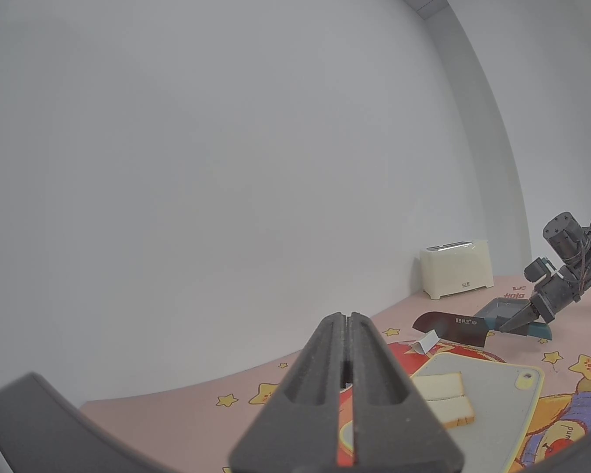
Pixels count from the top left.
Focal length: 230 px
**Question:** How far is it from the spot at [170, 323] over to the spot at [143, 302], in mm? Format: JSON
**Answer:** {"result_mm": 63}

**Question:** What is the depth value of the spot at [162, 275], in mm? Format: JSON
**Answer:** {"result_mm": 414}

**Question:** Determine whether the spot at [170, 323] is located at a distance greater than 600 millimetres from the camera. Format: JSON
**Answer:** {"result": false}

**Question:** how far the spot at [183, 338] from the spot at [199, 367]
Give it in mm. Format: JSON
**Answer:** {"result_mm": 69}

**Question:** Estimate the true distance between the spot at [162, 275] and the spot at [142, 302]. Give it in mm. Format: JSON
**Answer:** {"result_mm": 62}

